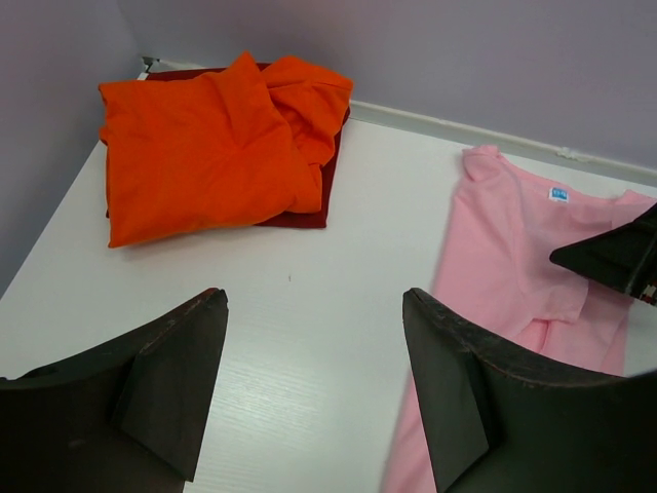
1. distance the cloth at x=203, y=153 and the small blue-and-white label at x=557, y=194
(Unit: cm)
Approximately 43 cm.
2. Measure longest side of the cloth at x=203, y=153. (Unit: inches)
Approximately 10 in.
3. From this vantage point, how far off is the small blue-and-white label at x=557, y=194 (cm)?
Approximately 50 cm.
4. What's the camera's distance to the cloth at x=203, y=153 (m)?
Approximately 0.43 m.
